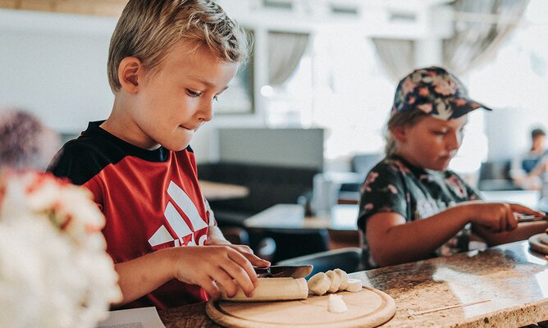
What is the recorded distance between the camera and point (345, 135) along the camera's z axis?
28.6ft

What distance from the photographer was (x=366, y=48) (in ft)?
29.1

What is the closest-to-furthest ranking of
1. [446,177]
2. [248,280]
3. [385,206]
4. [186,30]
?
1. [248,280]
2. [186,30]
3. [385,206]
4. [446,177]

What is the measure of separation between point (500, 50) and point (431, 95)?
7.87 meters

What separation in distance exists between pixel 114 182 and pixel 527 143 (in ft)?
28.9

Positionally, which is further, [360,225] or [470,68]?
[470,68]

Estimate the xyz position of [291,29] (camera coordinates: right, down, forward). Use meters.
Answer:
(0.26, -1.96, 8.01)

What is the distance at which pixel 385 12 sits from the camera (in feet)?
27.9

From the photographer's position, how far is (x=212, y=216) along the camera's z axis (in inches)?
54.4

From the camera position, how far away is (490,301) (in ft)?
3.23

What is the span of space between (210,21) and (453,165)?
28.1 feet

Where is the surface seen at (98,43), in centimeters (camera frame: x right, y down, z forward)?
(-205, -140, 641)

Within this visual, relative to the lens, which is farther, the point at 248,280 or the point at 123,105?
the point at 123,105

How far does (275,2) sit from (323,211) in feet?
14.5

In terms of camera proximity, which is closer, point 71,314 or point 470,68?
point 71,314

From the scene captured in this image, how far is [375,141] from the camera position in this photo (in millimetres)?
8938

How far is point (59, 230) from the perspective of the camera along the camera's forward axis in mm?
505

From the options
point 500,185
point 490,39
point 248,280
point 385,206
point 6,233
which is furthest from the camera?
point 490,39

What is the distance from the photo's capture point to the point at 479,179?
25.9ft

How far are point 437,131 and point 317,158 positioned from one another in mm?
4022

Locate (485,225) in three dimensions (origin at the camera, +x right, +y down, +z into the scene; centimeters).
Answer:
(56, 16, 145)

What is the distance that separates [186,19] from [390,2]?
7.89 meters

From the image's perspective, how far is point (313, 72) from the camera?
8.42 metres
